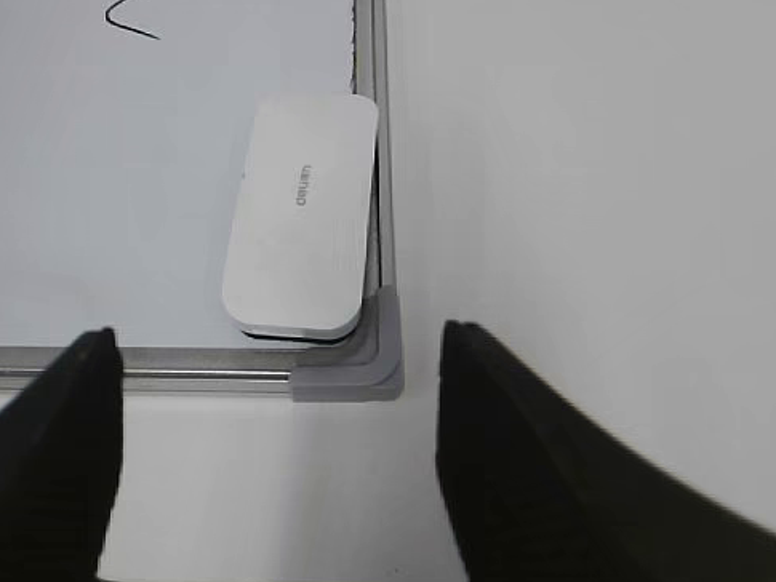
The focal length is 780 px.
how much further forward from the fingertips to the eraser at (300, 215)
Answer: 0.214 m.
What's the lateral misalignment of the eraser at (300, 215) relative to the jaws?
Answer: 0.014 m right.
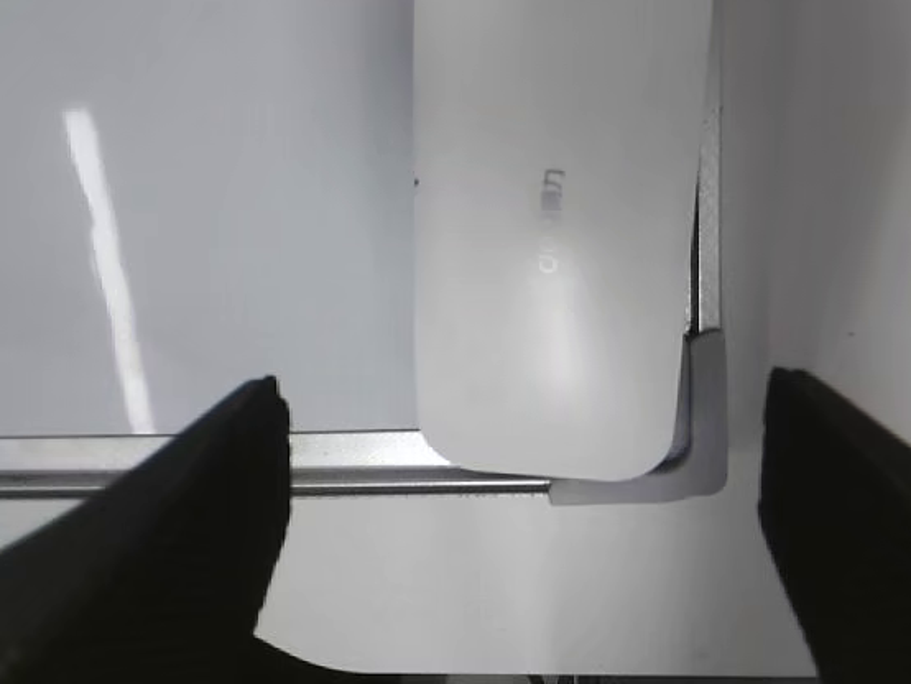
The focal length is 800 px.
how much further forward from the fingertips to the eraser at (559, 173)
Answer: 0.069 m.
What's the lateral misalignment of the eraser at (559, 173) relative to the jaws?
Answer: 0.010 m right.
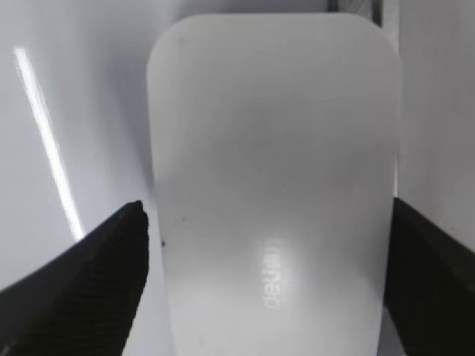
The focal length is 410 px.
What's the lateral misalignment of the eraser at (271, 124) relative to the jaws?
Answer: 0.003 m right.
